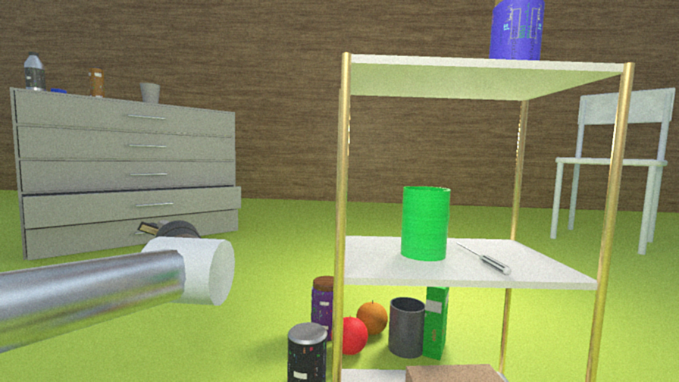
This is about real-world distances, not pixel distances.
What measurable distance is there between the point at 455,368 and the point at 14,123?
65.41 inches

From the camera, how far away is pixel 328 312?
78.1cm

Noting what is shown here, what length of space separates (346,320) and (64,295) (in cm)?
53.5

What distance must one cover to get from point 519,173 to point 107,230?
5.124 ft

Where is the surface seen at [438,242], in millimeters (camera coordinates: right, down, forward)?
(150, 79, 505)

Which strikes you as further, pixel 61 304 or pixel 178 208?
pixel 178 208

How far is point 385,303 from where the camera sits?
100.8cm

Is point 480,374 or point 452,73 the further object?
point 480,374

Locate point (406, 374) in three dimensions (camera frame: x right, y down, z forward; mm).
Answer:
(128, 352, 640)

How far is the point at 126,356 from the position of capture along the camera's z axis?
28.19 inches

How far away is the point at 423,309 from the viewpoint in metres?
0.741

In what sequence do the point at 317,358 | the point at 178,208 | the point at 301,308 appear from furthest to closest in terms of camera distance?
1. the point at 178,208
2. the point at 301,308
3. the point at 317,358

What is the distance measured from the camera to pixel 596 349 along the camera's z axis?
0.442m

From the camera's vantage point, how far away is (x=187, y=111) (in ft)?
5.381

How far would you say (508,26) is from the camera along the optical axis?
1.486 ft

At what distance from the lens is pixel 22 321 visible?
1.006 feet

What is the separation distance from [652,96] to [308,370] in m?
2.348

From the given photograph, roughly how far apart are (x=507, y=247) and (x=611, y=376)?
402mm

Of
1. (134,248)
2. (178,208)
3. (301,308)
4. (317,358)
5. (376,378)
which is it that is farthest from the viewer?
(178,208)

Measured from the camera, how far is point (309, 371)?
0.603 metres

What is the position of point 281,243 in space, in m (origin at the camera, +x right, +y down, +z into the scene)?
(-0.284, 0.258, 1.634)

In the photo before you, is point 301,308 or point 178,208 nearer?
point 301,308

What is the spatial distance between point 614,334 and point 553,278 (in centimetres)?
64.7
